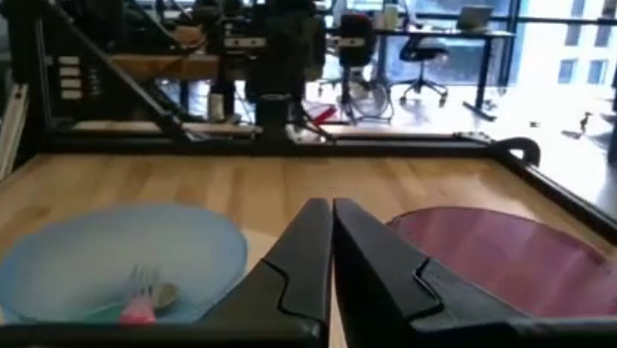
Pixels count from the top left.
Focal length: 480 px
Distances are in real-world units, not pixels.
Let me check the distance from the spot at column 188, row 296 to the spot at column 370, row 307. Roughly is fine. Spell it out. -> thirty-five centimetres
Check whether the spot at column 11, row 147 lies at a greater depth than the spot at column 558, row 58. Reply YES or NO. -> NO
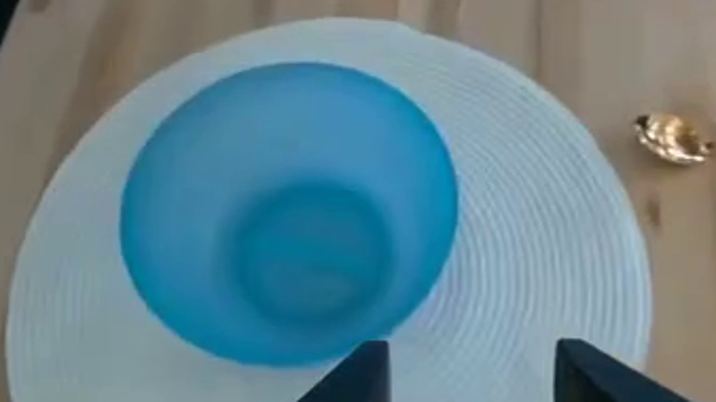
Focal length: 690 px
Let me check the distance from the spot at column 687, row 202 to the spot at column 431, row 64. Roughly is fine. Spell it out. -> nineteen centimetres
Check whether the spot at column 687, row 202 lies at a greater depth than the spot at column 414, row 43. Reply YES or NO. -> NO
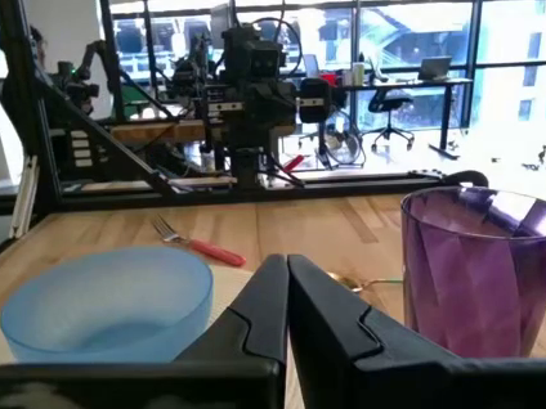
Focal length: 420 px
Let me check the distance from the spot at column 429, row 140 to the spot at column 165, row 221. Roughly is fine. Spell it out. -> four hundred forty-one centimetres
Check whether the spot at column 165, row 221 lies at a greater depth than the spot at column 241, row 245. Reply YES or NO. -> YES
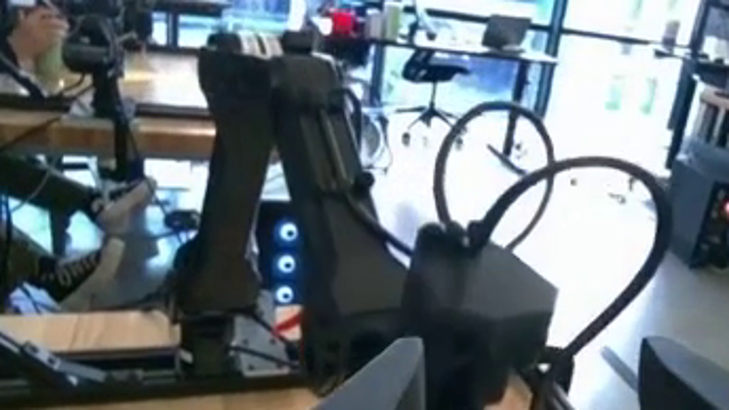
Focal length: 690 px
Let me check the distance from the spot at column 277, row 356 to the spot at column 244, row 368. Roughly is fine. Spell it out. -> four centimetres
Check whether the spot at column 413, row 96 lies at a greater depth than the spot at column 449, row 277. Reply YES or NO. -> YES
